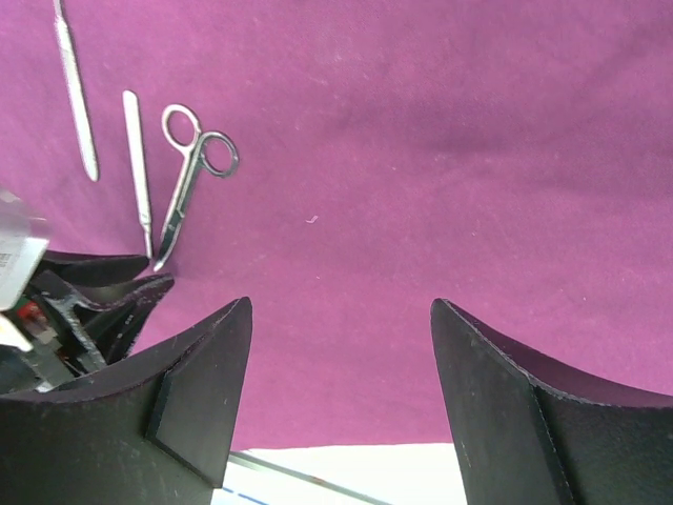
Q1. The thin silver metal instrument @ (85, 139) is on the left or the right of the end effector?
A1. left

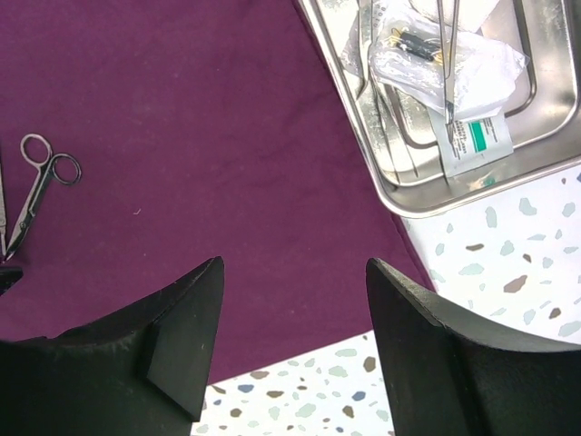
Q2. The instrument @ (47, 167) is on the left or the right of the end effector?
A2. left

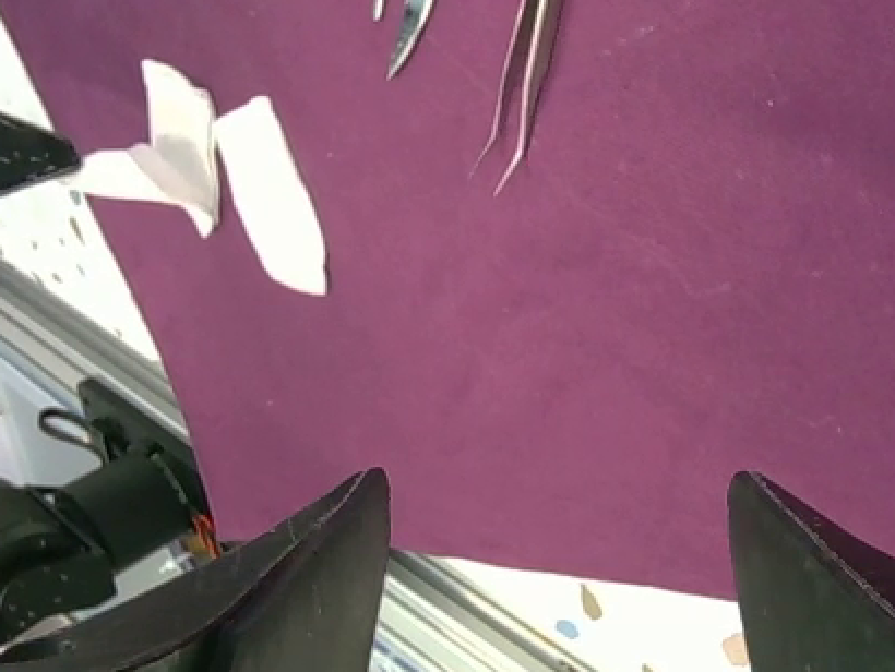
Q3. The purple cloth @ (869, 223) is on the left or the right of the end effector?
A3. right

